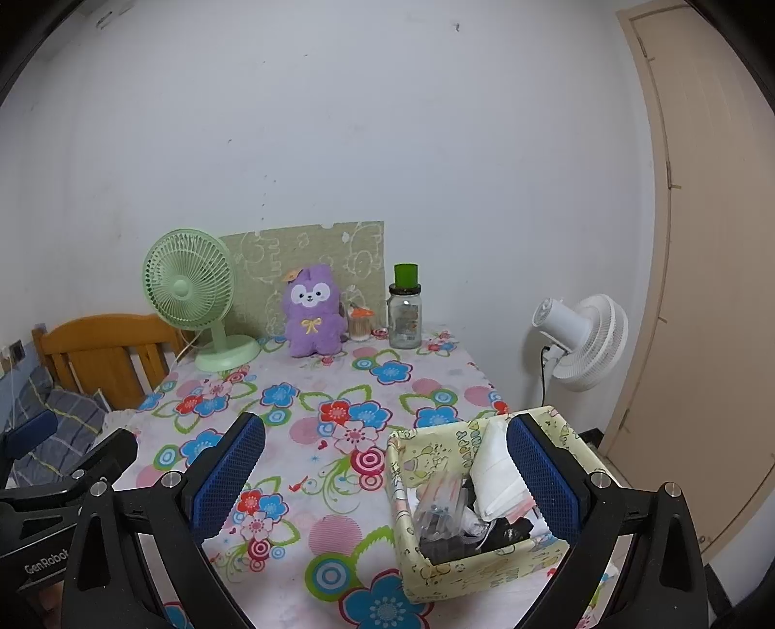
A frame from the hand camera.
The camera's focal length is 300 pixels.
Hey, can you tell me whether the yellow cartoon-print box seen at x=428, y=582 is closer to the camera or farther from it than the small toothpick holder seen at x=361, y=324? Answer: closer
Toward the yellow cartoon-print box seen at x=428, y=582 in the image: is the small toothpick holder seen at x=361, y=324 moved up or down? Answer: down
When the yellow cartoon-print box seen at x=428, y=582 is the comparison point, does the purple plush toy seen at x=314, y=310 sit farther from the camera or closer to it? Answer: farther
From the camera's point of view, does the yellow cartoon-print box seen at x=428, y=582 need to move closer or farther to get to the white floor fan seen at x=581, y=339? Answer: farther
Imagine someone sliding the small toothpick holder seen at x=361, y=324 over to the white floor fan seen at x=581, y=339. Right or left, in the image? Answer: right
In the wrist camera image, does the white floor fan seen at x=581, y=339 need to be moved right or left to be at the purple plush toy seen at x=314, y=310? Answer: left
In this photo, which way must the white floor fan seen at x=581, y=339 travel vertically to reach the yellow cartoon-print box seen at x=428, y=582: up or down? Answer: down
